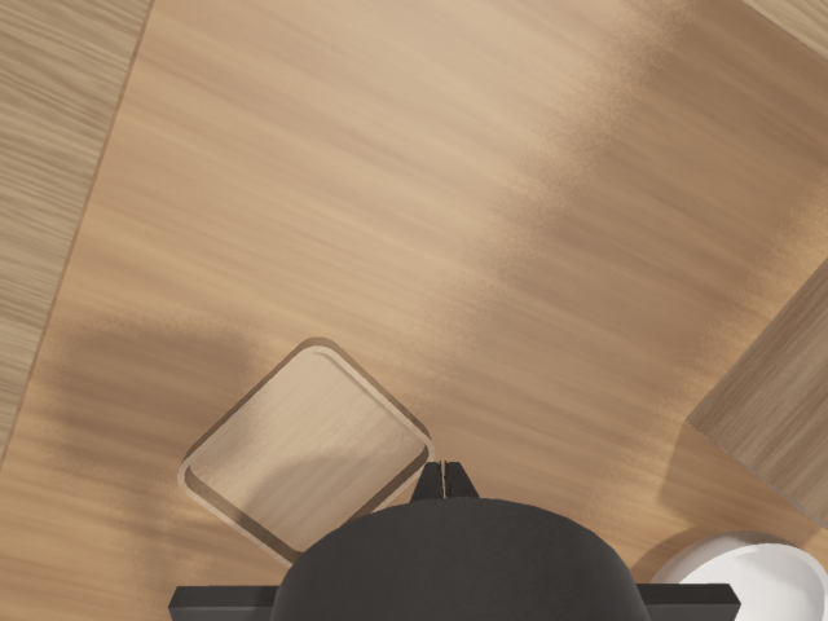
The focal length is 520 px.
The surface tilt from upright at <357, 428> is 90°.
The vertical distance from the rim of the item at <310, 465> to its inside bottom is 0.8 cm.
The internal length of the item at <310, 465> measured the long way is 7.0 cm.
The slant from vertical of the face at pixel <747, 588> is 68°.
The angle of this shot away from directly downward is 18°.
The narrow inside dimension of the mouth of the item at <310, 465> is 6.2 cm.
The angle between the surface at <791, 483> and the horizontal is 90°.
